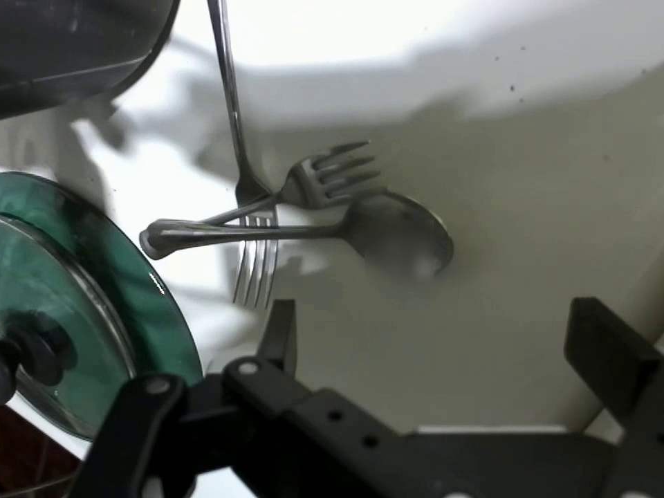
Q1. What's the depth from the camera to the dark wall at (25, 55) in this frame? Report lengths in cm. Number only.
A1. 17.3

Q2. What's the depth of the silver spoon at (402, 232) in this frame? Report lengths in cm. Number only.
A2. 22.0

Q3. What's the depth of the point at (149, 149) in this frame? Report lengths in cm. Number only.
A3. 27.6

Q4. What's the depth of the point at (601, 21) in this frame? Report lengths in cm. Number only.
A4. 15.9

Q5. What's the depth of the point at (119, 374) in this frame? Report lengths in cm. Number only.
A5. 34.3

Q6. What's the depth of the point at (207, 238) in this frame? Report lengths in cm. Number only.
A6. 27.7

